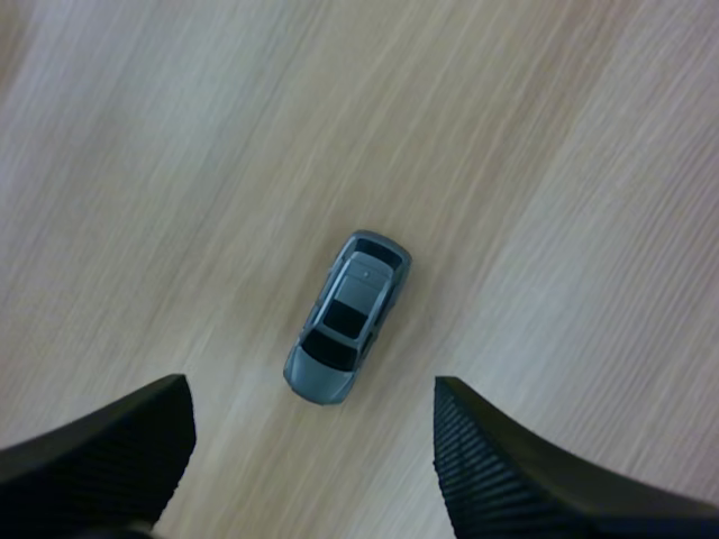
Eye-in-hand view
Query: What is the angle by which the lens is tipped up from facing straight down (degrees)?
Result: 7°.
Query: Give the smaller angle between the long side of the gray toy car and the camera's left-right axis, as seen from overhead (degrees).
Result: 64°.
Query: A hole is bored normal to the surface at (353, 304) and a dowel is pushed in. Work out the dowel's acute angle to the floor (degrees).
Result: 84°.
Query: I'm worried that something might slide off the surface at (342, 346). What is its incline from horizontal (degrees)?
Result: 17°.
